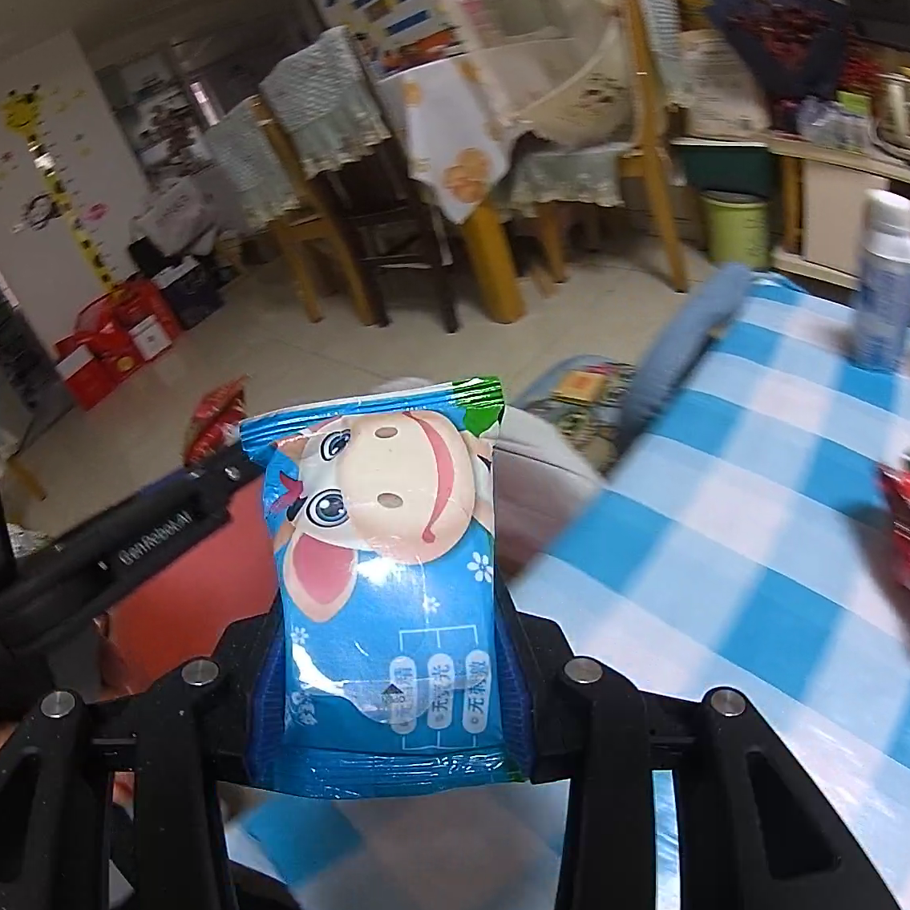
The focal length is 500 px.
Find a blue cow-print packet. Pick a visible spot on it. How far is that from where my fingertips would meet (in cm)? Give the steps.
Where the fingertips would meet: at (403, 590), depth ≈ 12.9 cm
Blue cow-print packet: at (379, 489), depth ≈ 10.9 cm
Forward = object depth - fingertip depth = 10.9 - 12.9 = -2.0 cm
Right of the fingertips ≈ -0.5 cm
Down from the fingertips ≈ -2.9 cm
Straight-line distance = √(forward² + right² + down²) = √((-2.0)² + (-0.5)² + (-2.9)²) = 3.6 cm
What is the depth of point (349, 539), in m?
0.104
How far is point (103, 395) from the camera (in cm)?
253.3
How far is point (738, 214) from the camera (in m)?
1.030
